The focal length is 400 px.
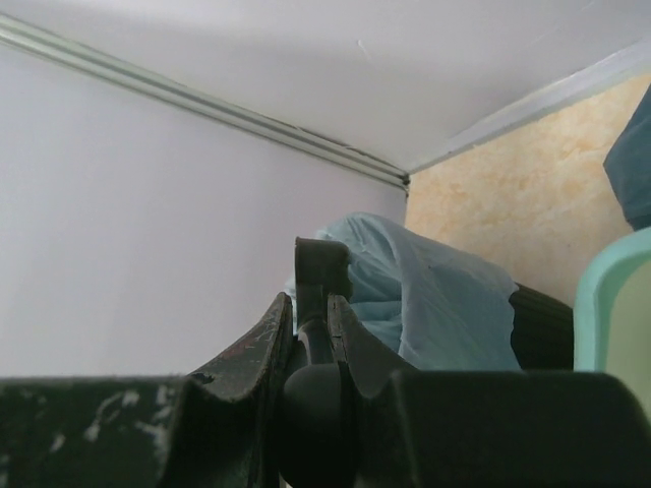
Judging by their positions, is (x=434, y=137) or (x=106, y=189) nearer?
(x=106, y=189)

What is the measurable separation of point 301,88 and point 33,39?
0.397m

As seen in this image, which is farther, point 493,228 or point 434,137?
point 434,137

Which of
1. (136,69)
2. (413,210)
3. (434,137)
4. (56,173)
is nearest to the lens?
(56,173)

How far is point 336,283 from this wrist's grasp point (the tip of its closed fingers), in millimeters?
36

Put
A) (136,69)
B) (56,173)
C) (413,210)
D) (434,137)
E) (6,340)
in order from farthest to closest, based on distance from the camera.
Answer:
1. (413,210)
2. (434,137)
3. (136,69)
4. (56,173)
5. (6,340)

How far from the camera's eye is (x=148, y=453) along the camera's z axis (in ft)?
0.101

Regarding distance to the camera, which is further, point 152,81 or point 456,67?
point 152,81

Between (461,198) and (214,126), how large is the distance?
43.9cm

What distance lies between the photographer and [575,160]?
0.478 m

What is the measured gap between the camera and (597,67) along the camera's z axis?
0.480 metres

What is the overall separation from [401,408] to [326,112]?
0.688 meters

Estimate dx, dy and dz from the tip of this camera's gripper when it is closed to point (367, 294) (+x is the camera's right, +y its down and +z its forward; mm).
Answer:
(51, 32, 297)

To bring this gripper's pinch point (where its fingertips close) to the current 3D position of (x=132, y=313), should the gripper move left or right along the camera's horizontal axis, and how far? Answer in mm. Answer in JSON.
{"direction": "left", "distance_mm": 289}

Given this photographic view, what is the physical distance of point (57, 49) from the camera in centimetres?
58.9

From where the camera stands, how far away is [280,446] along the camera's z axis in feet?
0.250

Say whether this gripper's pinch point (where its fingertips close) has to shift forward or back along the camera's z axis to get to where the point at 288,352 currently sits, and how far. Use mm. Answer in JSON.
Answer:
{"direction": "back", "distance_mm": 30}

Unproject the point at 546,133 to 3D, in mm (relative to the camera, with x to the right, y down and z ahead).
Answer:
(294, -151, 524)

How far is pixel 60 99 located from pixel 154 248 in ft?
0.860

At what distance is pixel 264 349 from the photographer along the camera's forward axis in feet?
0.303

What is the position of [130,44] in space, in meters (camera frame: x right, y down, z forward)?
(-0.287, -0.300, 0.582)

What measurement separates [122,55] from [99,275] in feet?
1.111

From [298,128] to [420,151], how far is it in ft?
0.772

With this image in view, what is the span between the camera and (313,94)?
25.09 inches

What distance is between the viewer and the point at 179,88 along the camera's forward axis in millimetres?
659

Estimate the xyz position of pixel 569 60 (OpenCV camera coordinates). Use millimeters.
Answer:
(302, -232, 488)

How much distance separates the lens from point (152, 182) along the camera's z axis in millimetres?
638
